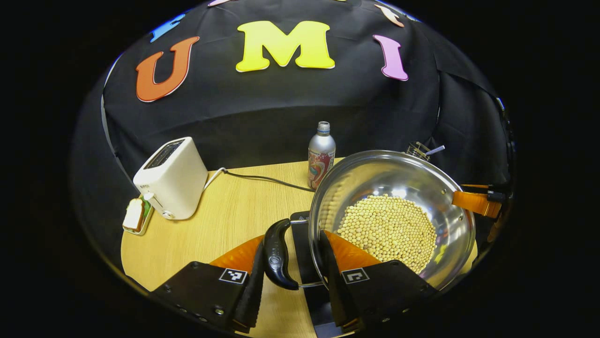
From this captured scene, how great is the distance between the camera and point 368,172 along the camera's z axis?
0.681ft

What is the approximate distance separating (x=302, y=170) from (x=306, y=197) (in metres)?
0.12

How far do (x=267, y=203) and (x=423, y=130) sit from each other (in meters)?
0.90

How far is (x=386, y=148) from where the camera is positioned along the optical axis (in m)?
0.63

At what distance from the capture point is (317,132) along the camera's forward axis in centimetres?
29.9

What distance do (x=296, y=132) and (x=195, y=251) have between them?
1.719ft

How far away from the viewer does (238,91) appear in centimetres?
40.6

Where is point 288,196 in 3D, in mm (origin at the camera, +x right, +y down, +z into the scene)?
(-27, 69, 366)

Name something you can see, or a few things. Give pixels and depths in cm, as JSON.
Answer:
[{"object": "pot", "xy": [391, 216], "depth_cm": 18.9}]

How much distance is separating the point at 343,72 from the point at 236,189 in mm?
587

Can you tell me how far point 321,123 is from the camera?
0.29 metres

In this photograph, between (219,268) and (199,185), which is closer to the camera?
(219,268)

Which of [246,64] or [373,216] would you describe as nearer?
[373,216]

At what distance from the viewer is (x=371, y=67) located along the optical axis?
1.331 ft

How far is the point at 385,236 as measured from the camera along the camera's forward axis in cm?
16.5

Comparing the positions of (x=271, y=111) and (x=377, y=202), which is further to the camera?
(x=271, y=111)

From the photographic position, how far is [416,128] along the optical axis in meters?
0.59

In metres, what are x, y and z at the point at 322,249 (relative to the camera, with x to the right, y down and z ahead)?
(0.020, 0.073, 0.109)
